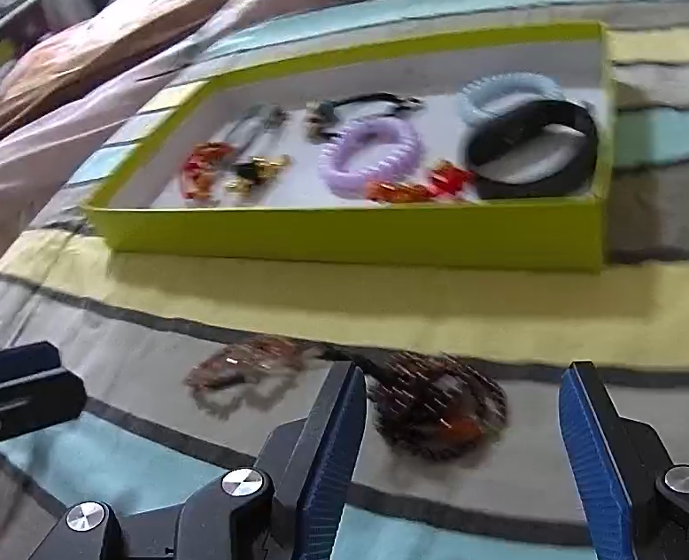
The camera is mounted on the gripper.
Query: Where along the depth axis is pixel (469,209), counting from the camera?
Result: around 0.178 meters
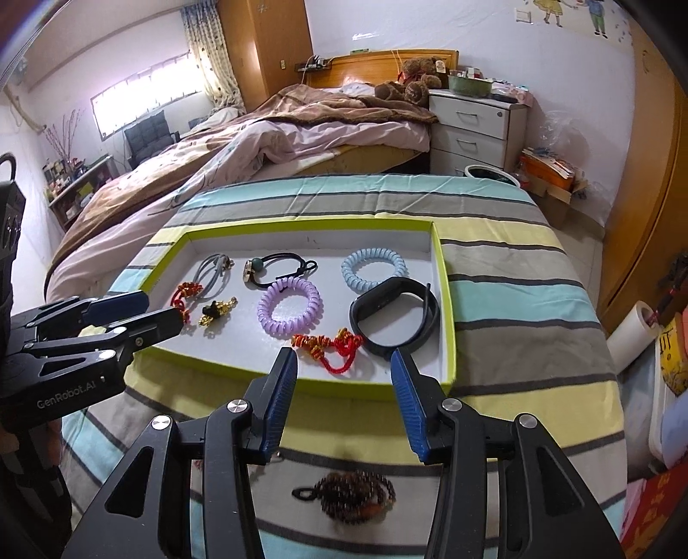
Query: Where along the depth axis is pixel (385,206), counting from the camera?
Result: around 0.307 meters
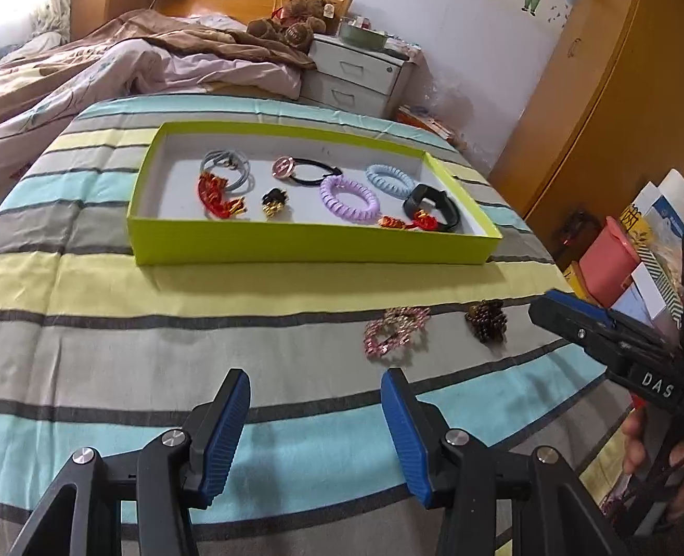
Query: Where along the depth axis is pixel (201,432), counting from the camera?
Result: around 0.074 meters
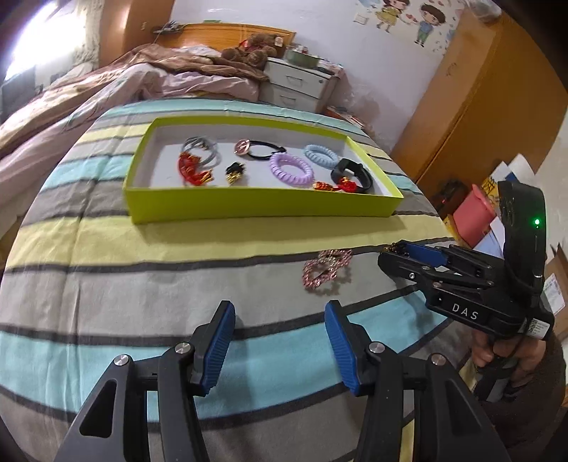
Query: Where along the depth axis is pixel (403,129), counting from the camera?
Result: around 1.322 meters
